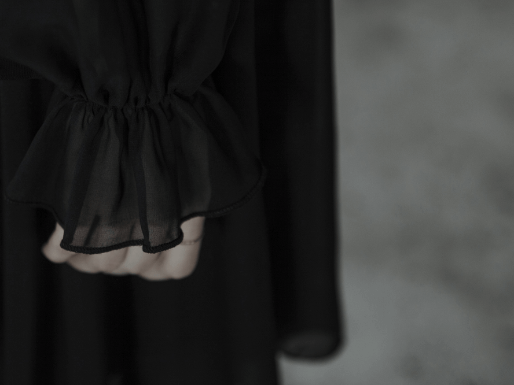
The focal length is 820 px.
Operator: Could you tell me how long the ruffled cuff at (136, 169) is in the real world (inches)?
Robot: 5.2 inches
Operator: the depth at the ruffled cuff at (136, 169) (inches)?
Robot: 17.0 inches
